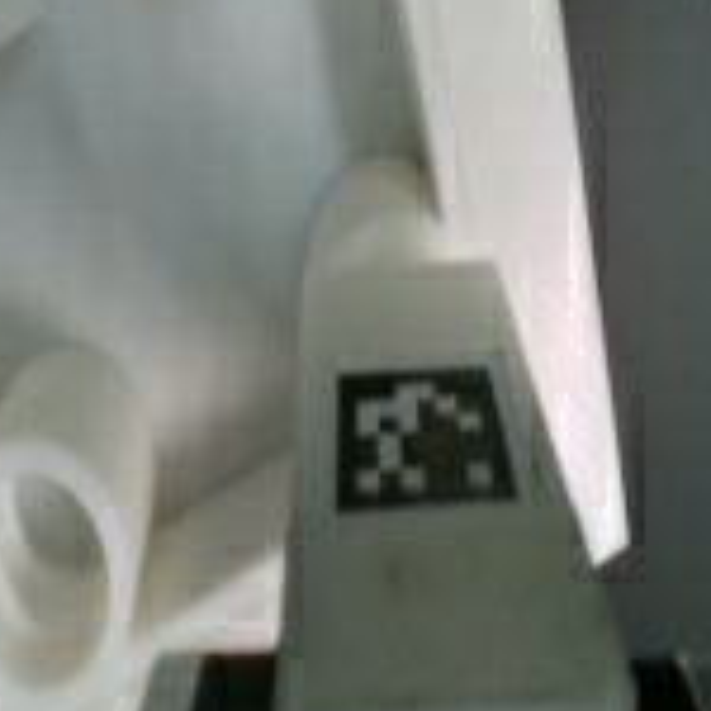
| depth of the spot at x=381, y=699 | 7 centimeters. |
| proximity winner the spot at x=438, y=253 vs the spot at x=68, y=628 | The spot at x=438, y=253. |
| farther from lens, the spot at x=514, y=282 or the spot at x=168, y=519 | The spot at x=168, y=519. |
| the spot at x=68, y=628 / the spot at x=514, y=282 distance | 9 centimeters. |
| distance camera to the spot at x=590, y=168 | 16 centimeters. |
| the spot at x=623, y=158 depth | 16 centimeters. |
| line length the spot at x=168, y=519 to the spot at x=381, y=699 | 11 centimeters. |
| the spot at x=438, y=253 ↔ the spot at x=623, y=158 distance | 6 centimeters. |
